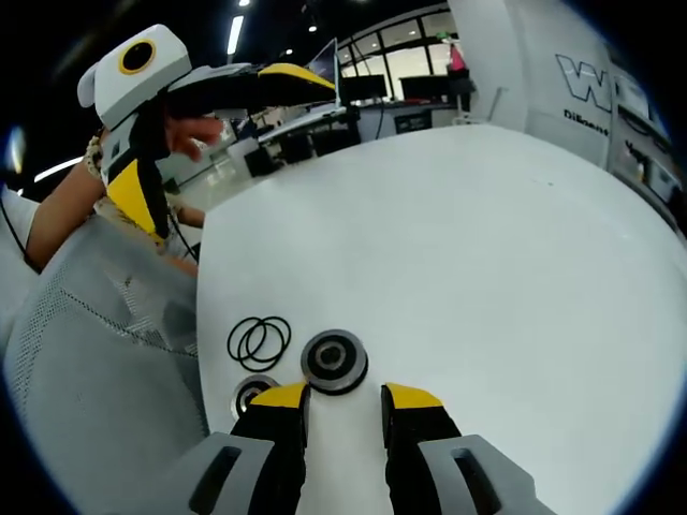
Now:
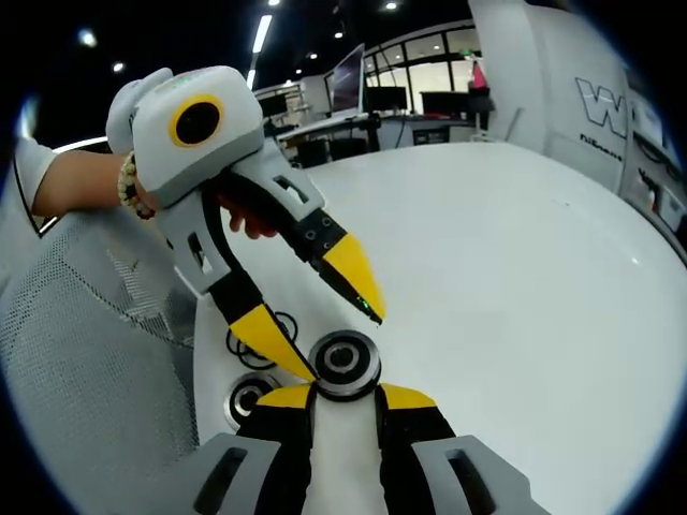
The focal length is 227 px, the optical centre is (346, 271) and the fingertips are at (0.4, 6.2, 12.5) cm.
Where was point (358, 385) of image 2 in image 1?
[348, 380]
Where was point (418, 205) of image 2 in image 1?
[400, 197]
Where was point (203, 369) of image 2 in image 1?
[210, 375]
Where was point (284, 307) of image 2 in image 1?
[276, 310]
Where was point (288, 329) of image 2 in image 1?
[282, 332]
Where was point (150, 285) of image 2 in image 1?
[146, 301]
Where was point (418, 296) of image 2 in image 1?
[402, 288]
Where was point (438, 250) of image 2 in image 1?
[422, 241]
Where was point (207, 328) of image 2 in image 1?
[209, 336]
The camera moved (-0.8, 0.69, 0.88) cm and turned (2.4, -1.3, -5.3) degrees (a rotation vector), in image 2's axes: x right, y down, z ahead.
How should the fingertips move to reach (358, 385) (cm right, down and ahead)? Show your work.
In image 1: (348, 380)
Lens distortion: too large to triangulate
Estimated depth ≈ 10.8 cm
Right of the camera ≈ 0.6 cm
Down from the camera ≈ 6.0 cm
Offset = (right, down, depth) - fingertips = (0.6, 6.0, 10.8) - (0.4, 6.2, 12.5) = (0.2, -0.2, -1.7) cm
Would the fingertips close on that exact spot? yes
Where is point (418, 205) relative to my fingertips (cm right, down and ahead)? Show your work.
In image 1: (400, 197)
Lens distortion: small
Without the rotation = (400, 197) rotated by (-2.4, 1.3, 5.3) degrees = (411, 212)
Parallax in x = 411 - 418 = -7 px, too small to triangulate
Estimated depth ≈ 29.1 cm
Right of the camera ≈ 9.8 cm
Down from the camera ≈ -9.0 cm
Offset = (right, down, depth) - fingertips = (9.8, -9.0, 29.1) - (0.4, 6.2, 12.5) = (9.4, -15.2, 16.6) cm
Would the fingertips close on that exact spot? no
